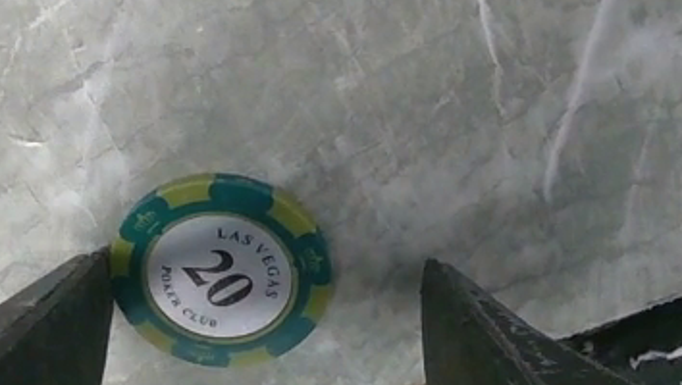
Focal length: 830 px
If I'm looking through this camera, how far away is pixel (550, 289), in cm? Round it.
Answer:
Pixel (550, 289) sits 16 centimeters from the camera.
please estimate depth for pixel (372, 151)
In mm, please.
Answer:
Relative to the camera, pixel (372, 151) sits at a depth of 141 millimeters.
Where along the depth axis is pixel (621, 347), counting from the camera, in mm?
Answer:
The camera is separated from pixel (621, 347) by 162 millimeters.
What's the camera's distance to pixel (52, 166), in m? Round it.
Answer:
The distance between the lens and pixel (52, 166) is 0.14 meters.
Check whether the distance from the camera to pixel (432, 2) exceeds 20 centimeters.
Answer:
No
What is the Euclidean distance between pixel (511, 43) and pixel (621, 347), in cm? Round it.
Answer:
The segment joining pixel (511, 43) and pixel (621, 347) has a length of 7 centimeters.
